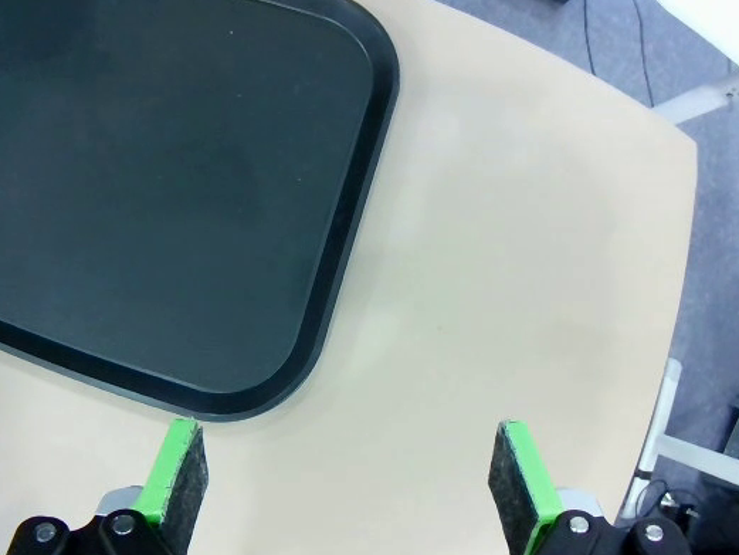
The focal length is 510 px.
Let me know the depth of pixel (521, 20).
132.1 cm
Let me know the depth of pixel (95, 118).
27.0 cm
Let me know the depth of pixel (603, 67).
137.9 cm
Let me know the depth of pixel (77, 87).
26.7 cm
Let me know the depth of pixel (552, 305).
33.1 cm
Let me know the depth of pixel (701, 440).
139.1 cm
